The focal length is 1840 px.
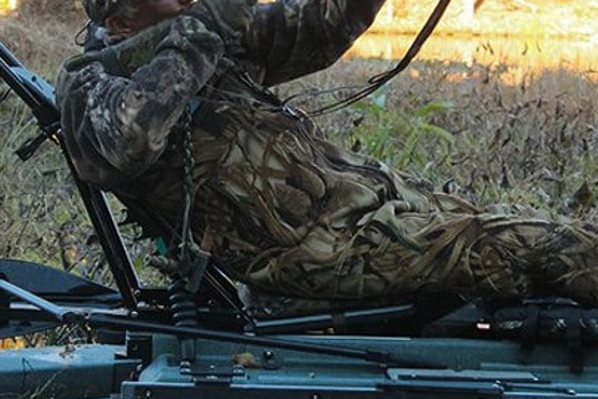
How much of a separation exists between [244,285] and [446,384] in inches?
34.6

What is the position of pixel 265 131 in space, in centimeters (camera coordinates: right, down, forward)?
(-10, -21, 572)

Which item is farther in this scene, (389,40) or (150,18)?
(389,40)

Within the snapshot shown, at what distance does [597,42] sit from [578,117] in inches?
930

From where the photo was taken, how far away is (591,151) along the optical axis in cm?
1104

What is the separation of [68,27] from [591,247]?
73.9ft

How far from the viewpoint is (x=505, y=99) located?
1443cm

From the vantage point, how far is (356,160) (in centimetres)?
590

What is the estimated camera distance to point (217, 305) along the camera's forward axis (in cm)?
591

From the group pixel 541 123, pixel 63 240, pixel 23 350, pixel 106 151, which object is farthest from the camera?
pixel 541 123

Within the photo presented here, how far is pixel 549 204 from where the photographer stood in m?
9.24

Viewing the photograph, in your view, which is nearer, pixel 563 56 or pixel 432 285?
pixel 432 285

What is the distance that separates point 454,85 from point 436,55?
28.0 ft

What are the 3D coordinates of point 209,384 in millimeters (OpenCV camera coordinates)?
(-264, 545, 5446)

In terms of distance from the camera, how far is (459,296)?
581 cm

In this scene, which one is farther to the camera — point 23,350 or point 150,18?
point 23,350

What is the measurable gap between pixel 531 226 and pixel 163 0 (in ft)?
4.43

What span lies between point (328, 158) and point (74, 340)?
2.18m

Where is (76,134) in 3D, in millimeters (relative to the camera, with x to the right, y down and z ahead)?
(-668, -195, 5524)

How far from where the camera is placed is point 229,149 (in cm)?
567

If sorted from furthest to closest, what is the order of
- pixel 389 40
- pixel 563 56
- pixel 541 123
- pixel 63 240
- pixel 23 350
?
1. pixel 389 40
2. pixel 563 56
3. pixel 541 123
4. pixel 63 240
5. pixel 23 350

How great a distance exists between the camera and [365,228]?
224 inches

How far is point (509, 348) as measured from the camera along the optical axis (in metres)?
5.76
